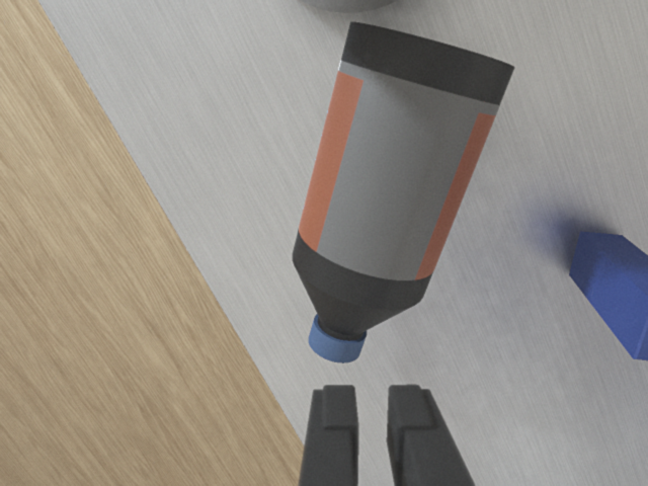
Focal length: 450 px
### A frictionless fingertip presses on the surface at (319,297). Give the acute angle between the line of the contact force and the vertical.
Roughly 45 deg.

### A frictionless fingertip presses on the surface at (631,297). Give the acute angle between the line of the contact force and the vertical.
Roughly 90 deg.

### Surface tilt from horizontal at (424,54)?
Roughly 5 deg.

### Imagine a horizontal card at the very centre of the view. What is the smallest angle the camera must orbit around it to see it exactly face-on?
Roughly 23 deg.

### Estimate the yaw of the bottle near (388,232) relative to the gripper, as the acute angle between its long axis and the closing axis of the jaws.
Roughly 75 deg.

